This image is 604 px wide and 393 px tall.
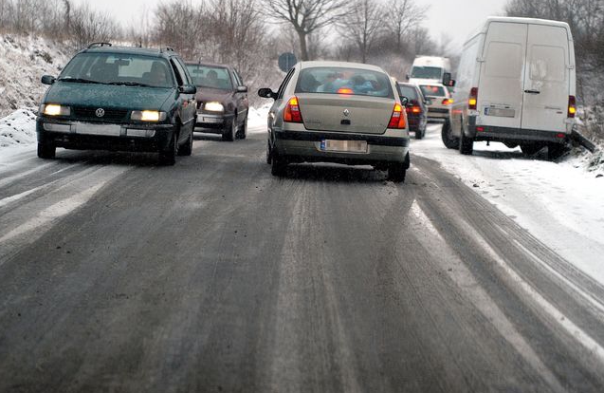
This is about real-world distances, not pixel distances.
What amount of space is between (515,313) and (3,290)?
9.84 feet

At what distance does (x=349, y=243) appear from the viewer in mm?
6951

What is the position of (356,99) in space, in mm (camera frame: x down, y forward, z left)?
(-1250, 11047, -695)

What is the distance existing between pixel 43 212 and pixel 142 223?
3.27 ft

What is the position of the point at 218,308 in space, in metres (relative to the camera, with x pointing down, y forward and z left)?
(0.63, 4.84, 0.47)

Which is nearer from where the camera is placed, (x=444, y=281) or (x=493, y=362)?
(x=493, y=362)

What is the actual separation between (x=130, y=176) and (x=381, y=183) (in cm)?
322

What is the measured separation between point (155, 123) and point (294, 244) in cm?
545

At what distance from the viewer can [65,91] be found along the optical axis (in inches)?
469

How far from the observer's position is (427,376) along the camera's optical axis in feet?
12.7

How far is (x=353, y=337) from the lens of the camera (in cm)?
440

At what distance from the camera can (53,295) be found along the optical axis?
196 inches

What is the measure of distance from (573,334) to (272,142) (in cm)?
729

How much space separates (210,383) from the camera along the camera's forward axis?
3.65 meters

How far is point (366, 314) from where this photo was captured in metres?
4.85

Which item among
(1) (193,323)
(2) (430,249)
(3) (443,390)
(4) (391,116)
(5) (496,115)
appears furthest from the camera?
(5) (496,115)

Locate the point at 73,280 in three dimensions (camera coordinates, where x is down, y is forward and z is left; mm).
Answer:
(521, 5351, 1419)

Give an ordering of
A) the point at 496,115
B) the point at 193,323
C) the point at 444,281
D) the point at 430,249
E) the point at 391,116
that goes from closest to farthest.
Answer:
the point at 193,323 → the point at 444,281 → the point at 430,249 → the point at 391,116 → the point at 496,115

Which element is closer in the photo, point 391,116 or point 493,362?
point 493,362

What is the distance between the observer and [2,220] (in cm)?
726

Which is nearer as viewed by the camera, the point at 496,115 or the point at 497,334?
the point at 497,334

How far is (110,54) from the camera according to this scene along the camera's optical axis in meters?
13.0

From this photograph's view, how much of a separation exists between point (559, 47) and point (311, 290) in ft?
39.8
